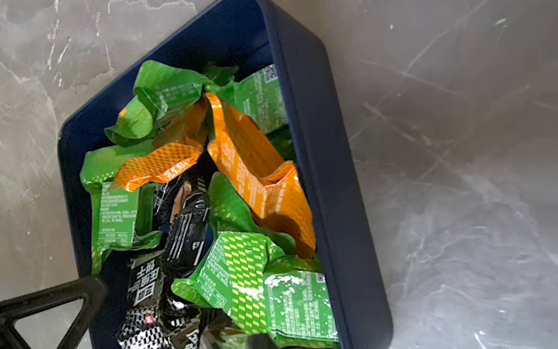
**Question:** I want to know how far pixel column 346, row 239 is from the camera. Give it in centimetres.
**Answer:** 18

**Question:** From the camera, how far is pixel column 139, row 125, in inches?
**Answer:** 9

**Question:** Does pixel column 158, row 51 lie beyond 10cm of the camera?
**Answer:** yes

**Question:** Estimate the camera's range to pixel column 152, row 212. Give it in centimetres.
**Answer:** 26

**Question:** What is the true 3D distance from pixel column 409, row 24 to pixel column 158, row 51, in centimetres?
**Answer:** 13

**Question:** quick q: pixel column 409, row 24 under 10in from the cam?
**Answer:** yes

